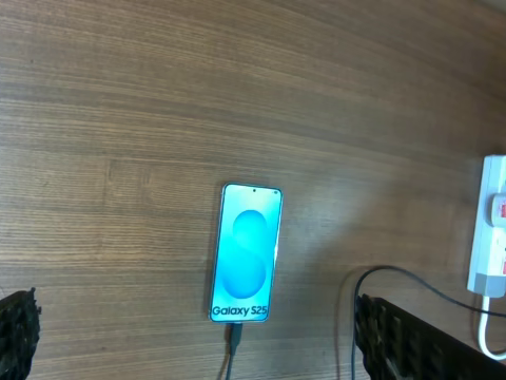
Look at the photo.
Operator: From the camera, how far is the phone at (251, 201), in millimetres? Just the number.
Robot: 364
